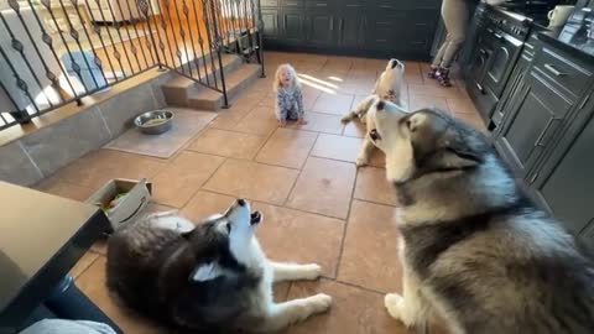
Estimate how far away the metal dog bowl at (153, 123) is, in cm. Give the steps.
Opposite edges: (133, 123), (172, 121)
Real span ≈ 38.1 cm
Apparent span = √((172 - 133)² + (123 - 121)²) = 39 px
Focal length ≈ 270 px
Depth = focal length · real span / apparent span = 270 · 38.1 / 39 = 263.8 cm
